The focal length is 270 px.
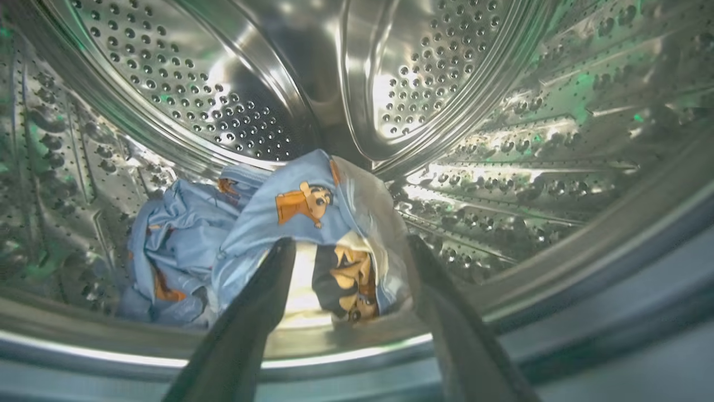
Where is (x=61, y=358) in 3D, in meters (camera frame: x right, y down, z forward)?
(-0.143, 0.079, 0.121)

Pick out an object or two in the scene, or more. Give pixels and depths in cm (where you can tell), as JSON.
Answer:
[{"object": "blue cartoon-print clothes", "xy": [302, 201], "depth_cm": 21.0}, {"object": "steel drum", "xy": [223, 84]}]

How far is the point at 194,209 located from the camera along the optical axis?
232mm

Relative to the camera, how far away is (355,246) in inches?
7.34

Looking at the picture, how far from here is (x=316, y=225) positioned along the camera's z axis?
19.4cm

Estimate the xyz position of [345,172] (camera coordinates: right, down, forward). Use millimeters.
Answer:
(-10, -18, 228)

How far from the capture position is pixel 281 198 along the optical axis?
8.42 inches

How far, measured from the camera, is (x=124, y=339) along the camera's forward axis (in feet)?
0.465

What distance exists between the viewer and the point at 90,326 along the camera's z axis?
14.0 centimetres

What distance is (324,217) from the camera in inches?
7.87

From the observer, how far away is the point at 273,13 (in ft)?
0.823
